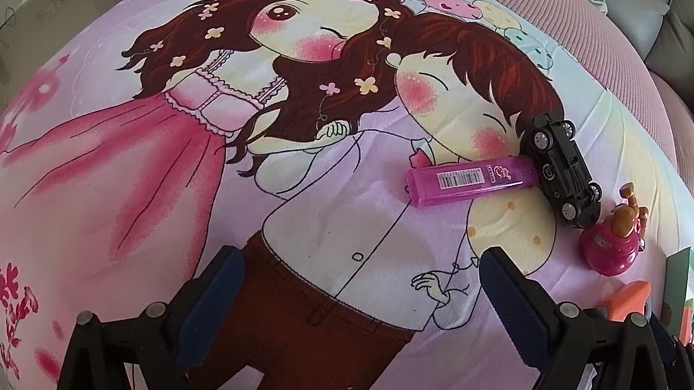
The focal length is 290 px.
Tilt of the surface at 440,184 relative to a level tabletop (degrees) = 7 deg
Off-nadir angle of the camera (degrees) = 23 deg
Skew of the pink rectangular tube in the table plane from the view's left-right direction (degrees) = 9 deg
